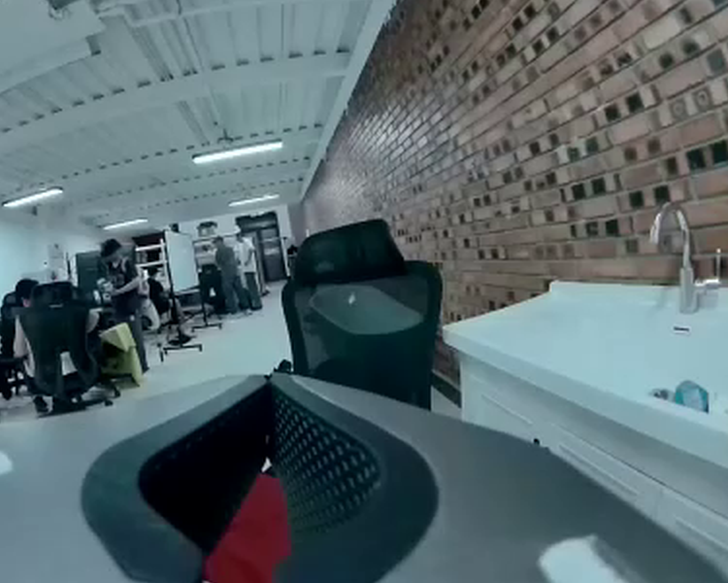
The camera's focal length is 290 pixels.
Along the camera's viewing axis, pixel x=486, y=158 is 4 ft out.
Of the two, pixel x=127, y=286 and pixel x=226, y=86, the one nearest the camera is pixel x=226, y=86.
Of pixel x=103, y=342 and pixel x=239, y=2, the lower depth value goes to pixel x=239, y=2.
